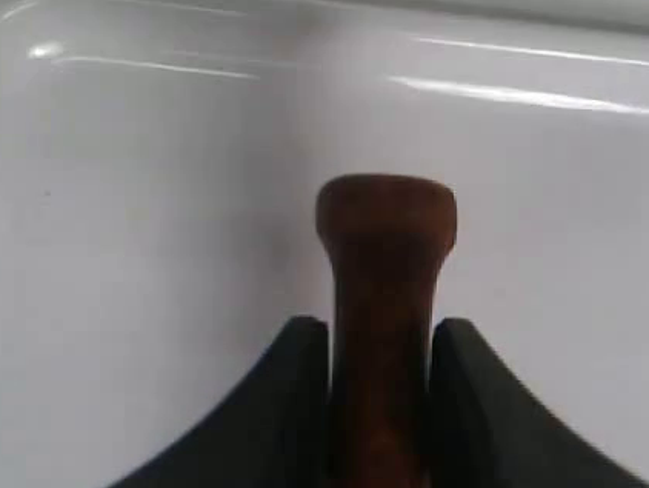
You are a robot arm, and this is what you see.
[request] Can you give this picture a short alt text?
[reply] A reddish-brown rod with a flared, rounded end sits between two dark gripper fingers above a glossy white surface.
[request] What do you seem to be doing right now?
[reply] Gripping or handling a reddish-brown rod
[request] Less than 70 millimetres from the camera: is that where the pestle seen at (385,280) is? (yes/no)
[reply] no
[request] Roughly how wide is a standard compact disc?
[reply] A standard compact disc is about 12 centimetres across.
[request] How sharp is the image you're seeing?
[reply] Rather soft and blurry
